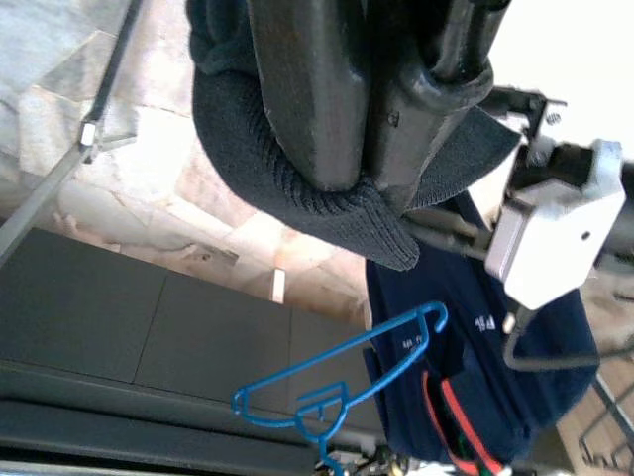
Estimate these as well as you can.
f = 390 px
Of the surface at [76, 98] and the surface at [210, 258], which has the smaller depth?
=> the surface at [76, 98]
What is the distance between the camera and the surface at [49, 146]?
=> ~97 cm
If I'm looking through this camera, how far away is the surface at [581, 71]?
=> ~88 cm
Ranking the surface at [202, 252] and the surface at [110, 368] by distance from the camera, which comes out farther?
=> the surface at [202, 252]
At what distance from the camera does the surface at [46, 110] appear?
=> ~91 cm
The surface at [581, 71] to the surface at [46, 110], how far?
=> ~123 cm
